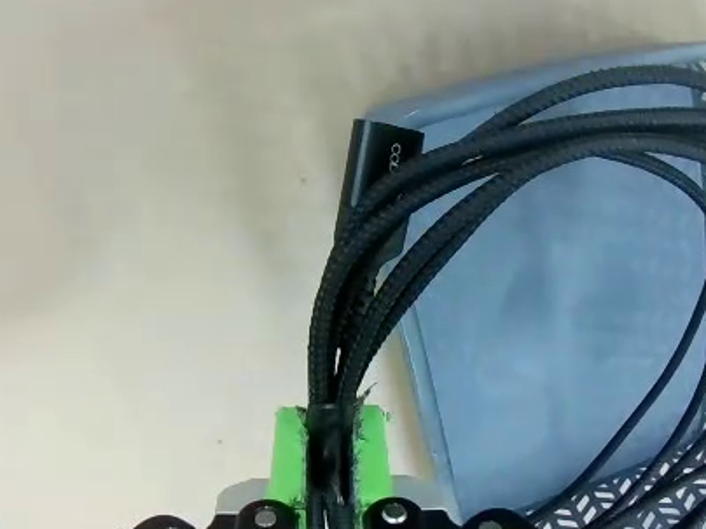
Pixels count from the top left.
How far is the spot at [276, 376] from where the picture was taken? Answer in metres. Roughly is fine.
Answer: 0.35 m.
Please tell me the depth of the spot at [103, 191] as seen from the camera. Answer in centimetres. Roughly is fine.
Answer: 30 cm.
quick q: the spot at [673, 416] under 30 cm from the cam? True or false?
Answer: False.
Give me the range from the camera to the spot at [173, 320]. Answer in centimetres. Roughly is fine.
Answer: 33 cm.
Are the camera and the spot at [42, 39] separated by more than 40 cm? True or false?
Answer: False.
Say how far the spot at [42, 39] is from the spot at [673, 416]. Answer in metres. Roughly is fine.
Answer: 0.45 m.
